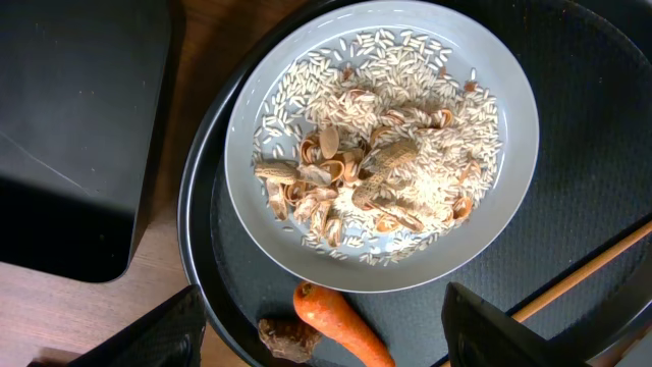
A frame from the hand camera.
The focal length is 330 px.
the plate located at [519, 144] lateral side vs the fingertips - right
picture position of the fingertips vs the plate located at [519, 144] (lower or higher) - lower
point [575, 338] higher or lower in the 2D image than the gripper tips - lower
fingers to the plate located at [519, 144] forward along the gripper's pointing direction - 12.8 cm
